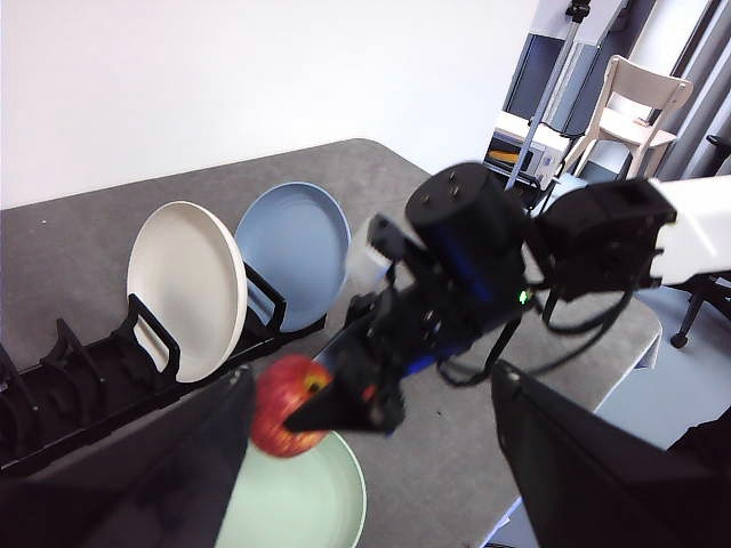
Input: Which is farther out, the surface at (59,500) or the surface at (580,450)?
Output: the surface at (580,450)
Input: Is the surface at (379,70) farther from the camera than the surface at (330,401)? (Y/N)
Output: Y
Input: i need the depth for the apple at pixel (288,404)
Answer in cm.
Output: 38.0 cm
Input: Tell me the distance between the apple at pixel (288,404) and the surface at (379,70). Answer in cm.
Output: 99.1 cm
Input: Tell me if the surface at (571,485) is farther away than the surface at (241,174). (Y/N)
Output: N
